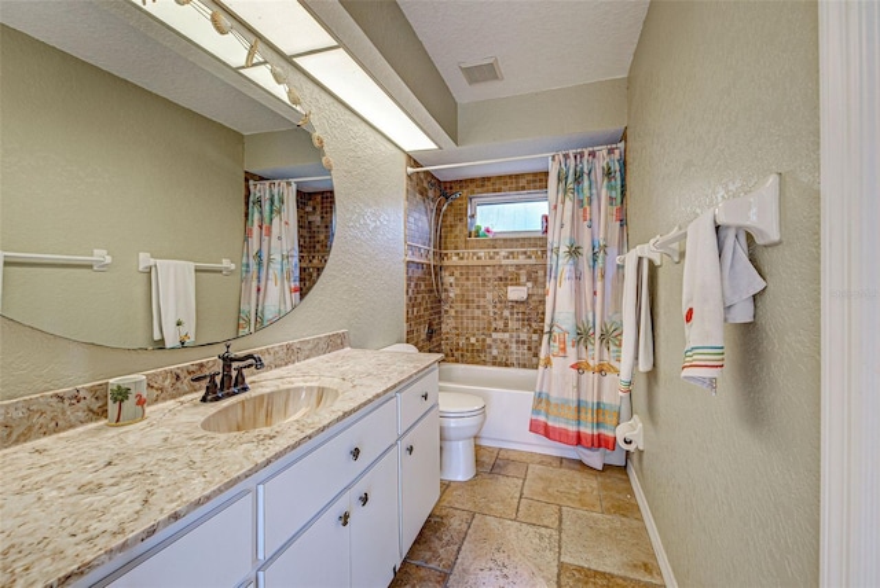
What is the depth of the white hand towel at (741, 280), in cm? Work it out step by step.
Edges: (738, 228), (747, 323)
Real size ≈ 21.8 cm
Apparent size = √((747 − 738)² + (323 − 228)²) = 95 px
Focal length ≈ 350 px
Distance from the camera = focal length × real size ÷ apparent size = 350 × 21.8 ÷ 95 = 80.3 cm
